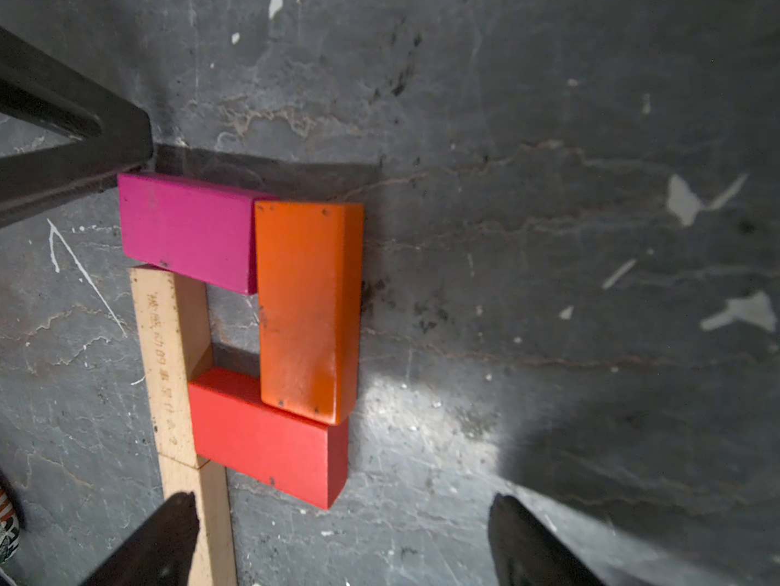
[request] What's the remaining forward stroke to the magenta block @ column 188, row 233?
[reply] About 52 millimetres along the axis.
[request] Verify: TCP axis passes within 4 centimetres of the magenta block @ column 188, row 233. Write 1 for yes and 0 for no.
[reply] 0
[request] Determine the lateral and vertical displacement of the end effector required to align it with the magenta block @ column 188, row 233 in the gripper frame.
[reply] The gripper should go 52 millimetres to the left and 53 millimetres up.
